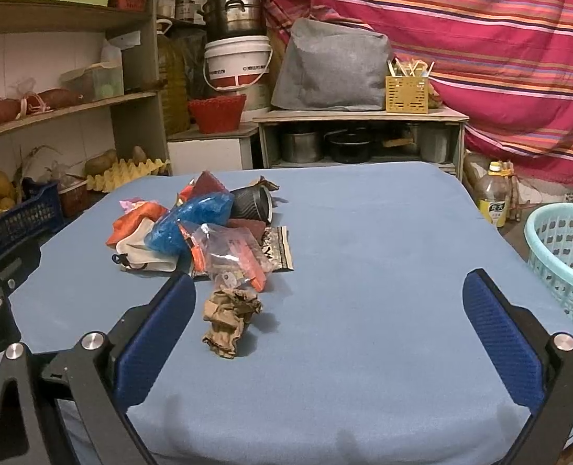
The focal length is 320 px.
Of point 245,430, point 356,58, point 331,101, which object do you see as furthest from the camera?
point 331,101

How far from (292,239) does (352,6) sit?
1.302 meters

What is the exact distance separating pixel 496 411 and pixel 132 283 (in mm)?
387

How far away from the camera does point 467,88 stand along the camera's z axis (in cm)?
119.5

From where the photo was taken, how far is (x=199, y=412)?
8.18 inches

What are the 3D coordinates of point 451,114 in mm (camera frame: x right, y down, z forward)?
(578, -407, 978)

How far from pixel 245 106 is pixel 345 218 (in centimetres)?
100.0

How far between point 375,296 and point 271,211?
22.7 cm

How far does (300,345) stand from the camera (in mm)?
263

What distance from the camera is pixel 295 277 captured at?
1.151ft

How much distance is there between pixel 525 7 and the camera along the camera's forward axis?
0.916m

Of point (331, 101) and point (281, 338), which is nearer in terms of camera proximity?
point (281, 338)

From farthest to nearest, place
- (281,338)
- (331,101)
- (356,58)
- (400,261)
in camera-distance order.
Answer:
(331,101) > (356,58) > (400,261) > (281,338)

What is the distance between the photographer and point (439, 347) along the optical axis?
0.765 ft

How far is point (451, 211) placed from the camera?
0.438 metres

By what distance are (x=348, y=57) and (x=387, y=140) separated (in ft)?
1.151

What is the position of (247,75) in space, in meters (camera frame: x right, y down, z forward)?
(-0.176, -0.644, 1.230)

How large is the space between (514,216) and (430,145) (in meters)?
0.672

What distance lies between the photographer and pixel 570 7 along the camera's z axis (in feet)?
2.664

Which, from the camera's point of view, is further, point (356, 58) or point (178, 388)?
point (356, 58)

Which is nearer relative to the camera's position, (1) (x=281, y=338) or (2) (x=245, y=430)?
(2) (x=245, y=430)

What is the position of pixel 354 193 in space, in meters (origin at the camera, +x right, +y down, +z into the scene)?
(0.115, -0.065, 0.539)

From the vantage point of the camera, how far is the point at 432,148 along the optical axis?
3.553 ft
